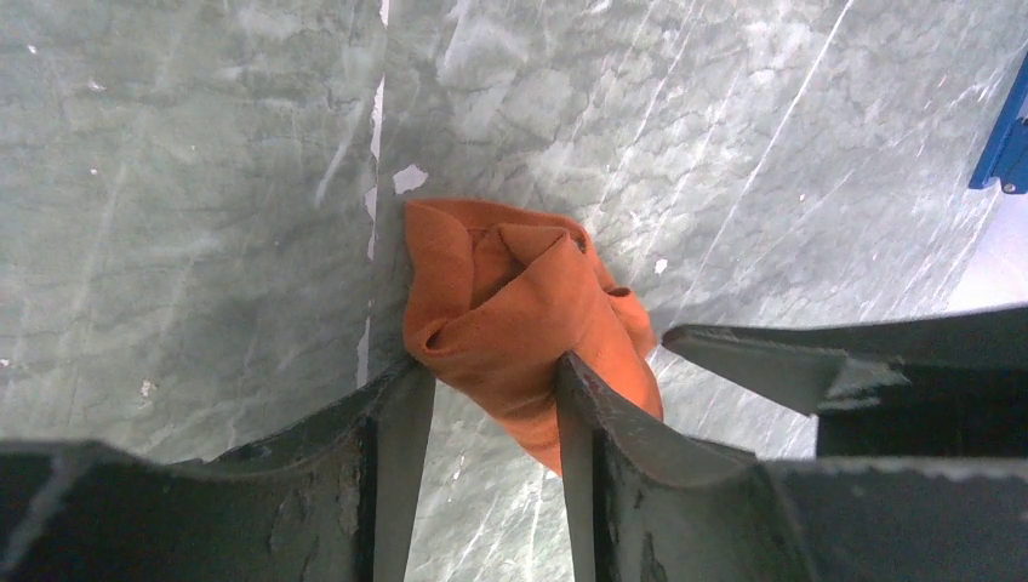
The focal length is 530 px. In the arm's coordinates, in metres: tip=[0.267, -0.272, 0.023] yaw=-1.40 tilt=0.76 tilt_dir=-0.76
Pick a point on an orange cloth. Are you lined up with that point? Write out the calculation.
Orange cloth: at (519, 300)
Spot straight below the gripper: (491, 355)
Offset right in the picture ≈ -0.001 m
Offset up in the picture ≈ 0.025 m
Picture right, in the arm's axes = (cos(yaw), sin(yaw)) = (cos(-1.40), sin(-1.40)) = (0.170, -0.985)
Picture up, in the arm's axes = (-sin(yaw), cos(yaw)) = (0.985, 0.170)
Move = offset right * picture right + offset up * picture up = -0.001 * (0.170, -0.985) + 0.025 * (0.985, 0.170) = (0.024, 0.005) m
New position = tip + move = (0.267, -0.272) + (0.024, 0.005) = (0.291, -0.267) m
Distance to move = sqrt(0.024^2 + 0.005^2) = 0.025 m
Lined up (within 0.02 m)? 0.025 >= 0.02, so no
